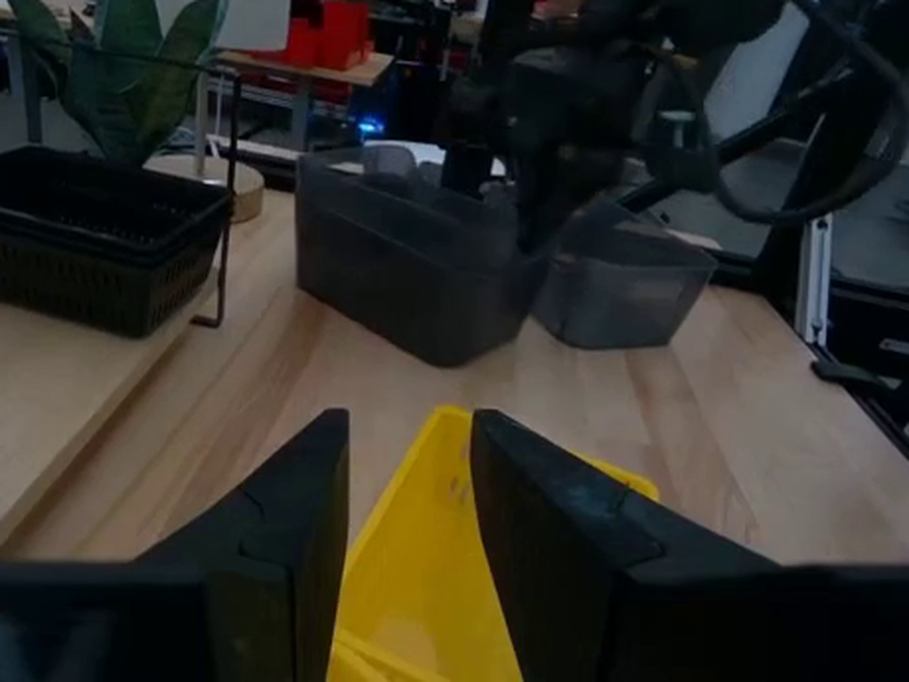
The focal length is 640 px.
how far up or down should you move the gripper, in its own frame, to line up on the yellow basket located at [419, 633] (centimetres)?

17.0cm down

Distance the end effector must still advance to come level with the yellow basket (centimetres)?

12.7cm

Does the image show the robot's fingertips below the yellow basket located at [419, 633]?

no

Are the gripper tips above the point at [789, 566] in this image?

yes

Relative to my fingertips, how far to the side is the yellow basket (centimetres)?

1.6cm to the right

